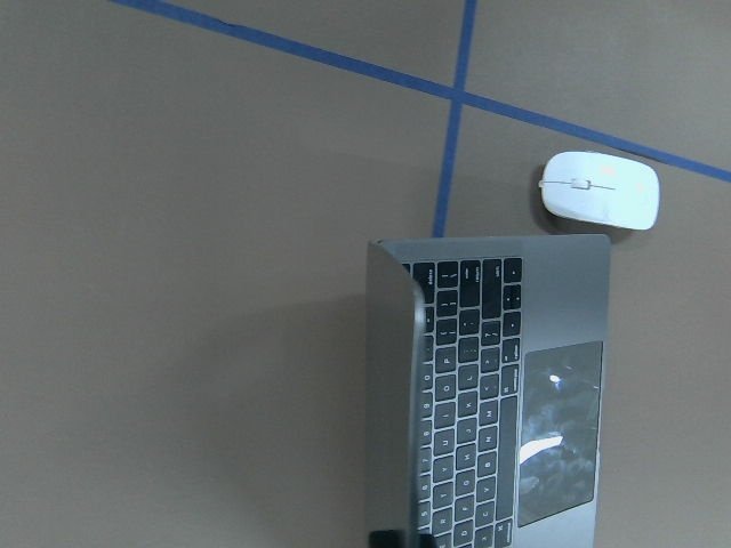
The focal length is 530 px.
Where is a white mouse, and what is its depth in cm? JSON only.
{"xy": [595, 187], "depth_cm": 43.7}
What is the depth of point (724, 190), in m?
0.51
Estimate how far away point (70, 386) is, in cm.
34.5
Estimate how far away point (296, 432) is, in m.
0.39
